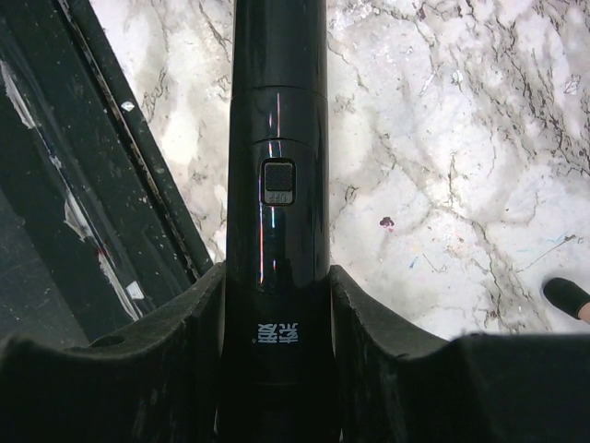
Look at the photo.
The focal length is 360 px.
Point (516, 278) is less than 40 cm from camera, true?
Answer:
yes
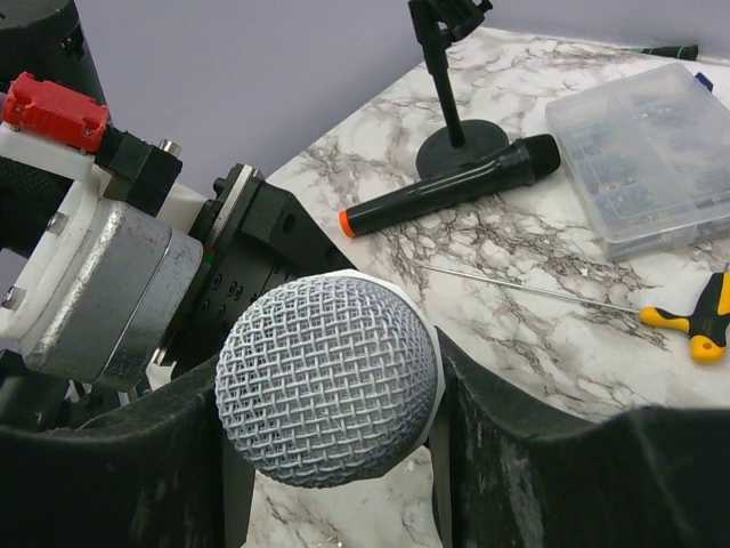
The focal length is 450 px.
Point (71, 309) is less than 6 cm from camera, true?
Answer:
no
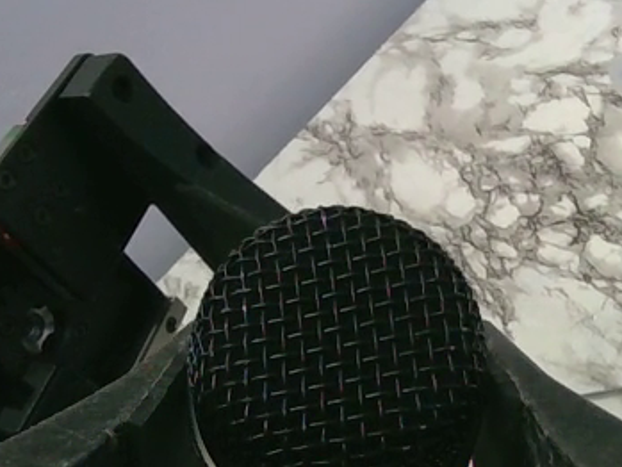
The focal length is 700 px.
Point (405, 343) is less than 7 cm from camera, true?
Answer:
no
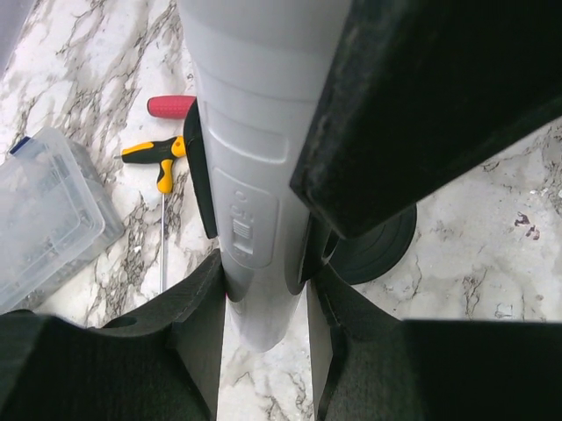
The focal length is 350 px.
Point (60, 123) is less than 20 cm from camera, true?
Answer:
no
